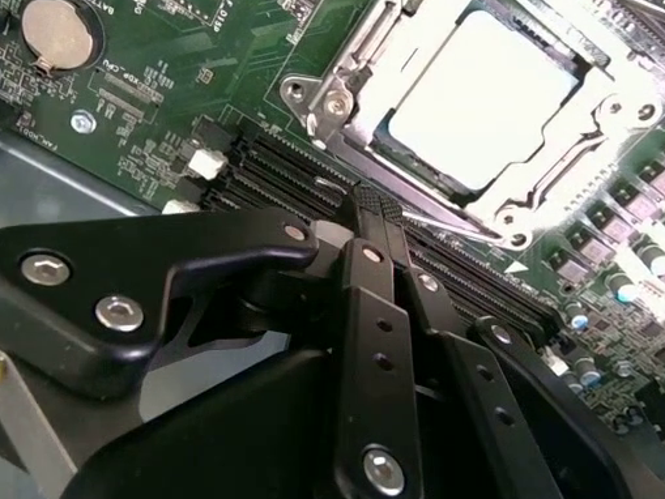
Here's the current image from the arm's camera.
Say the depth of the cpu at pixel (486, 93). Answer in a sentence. From where the picture was taken, the cpu at pixel (486, 93) is about 0.151 m away.
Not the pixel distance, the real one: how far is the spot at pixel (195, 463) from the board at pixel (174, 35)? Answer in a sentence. The direct distance between the spot at pixel (195, 463) and the board at pixel (174, 35) works out to 0.131 m.
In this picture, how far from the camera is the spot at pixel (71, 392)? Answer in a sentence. The z-distance from the camera to the spot at pixel (71, 392) is 0.070 m.
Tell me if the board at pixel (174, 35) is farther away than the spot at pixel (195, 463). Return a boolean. true
